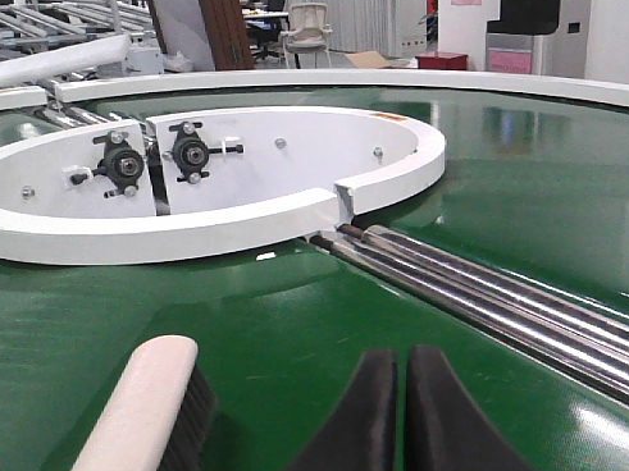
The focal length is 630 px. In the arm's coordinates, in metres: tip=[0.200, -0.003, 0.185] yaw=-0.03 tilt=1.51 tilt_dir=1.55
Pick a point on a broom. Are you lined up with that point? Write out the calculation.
Broom: at (119, 451)
Where the gripper would land, going straight down: (400, 393)
Error right in the picture ≈ -0.122 m
Error up in the picture ≈ 0.117 m, after correcting for the viewing angle (in raw pixels, the point is below the landing spot)
Picture right, in the arm's axes = (cos(yaw), sin(yaw)) = (cos(-0.03), sin(-0.03)) = (1.000, -0.030)
Picture up, in the arm's axes = (-sin(yaw), cos(yaw)) = (0.030, 1.000)
Move = error right × picture right + error up × picture up = -0.122 × (1.000, -0.030) + 0.117 × (0.030, 1.000) = (-0.118, 0.121) m
Goal = tip + move = (0.200, -0.003) + (-0.118, 0.121) = (0.082, 0.118) m
Distance to move = √((-0.118)² + 0.121²) = 0.169 m
Lined up (within 0.02 m)? 0.169 ≥ 0.02, so no
